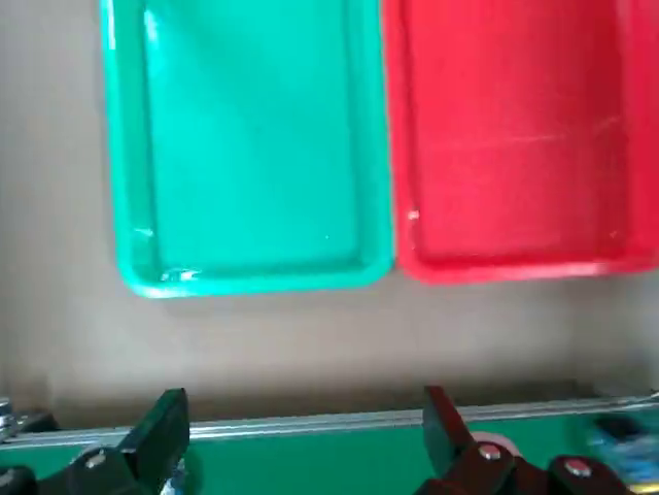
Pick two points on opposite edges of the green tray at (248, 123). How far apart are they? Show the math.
Physical size ~ 26.0 cm
Opposite edges: (110, 150), (385, 134)
Size in the image = sqrt((385 - 110)**2 + (150 - 134)**2) = 275 px
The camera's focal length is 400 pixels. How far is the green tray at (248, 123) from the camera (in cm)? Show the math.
Depth = focal length * physical size / size in the image = 400 * 26.0 / 275 = 37.8 cm
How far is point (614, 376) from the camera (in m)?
0.400
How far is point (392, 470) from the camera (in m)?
0.336
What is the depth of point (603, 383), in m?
0.400
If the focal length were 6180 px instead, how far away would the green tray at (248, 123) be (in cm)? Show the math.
Depth = focal length * physical size / size in the image = 6180 * 26.0 / 275 = 584.3 cm
